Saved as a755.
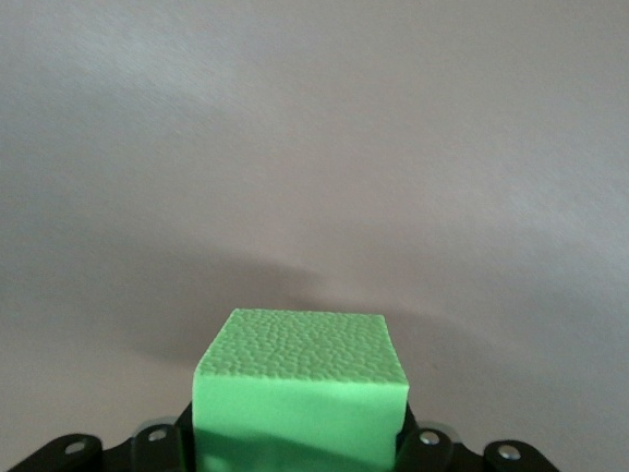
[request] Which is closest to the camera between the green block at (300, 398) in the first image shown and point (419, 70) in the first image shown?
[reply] The green block at (300, 398) in the first image shown
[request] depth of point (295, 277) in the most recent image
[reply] 227 mm
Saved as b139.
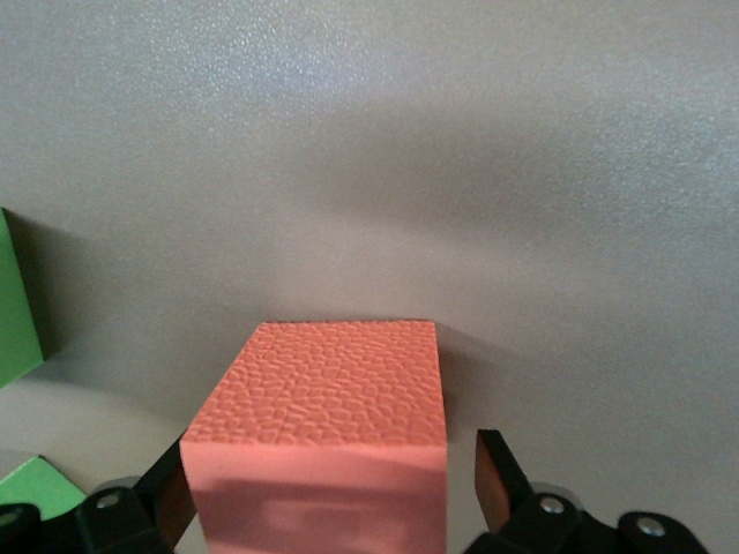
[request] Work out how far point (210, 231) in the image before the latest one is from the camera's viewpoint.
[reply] 226 mm
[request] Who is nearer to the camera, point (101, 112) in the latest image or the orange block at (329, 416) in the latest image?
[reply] The orange block at (329, 416) in the latest image
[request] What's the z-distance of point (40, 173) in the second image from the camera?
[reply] 143 mm
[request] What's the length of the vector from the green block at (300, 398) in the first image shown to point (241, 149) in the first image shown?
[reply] 142 mm
